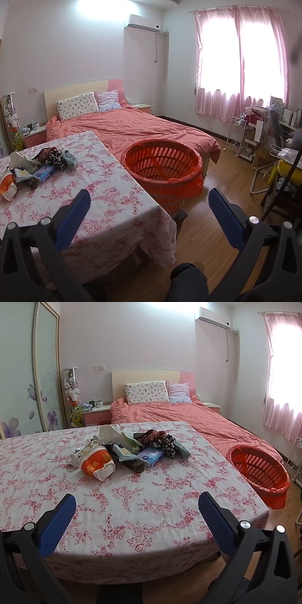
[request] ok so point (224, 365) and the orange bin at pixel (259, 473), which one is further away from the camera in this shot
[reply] point (224, 365)
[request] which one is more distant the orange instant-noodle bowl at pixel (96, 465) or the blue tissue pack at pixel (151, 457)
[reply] the blue tissue pack
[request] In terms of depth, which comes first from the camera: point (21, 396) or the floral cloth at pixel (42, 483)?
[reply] the floral cloth at pixel (42, 483)
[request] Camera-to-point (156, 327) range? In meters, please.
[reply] 1.9 m
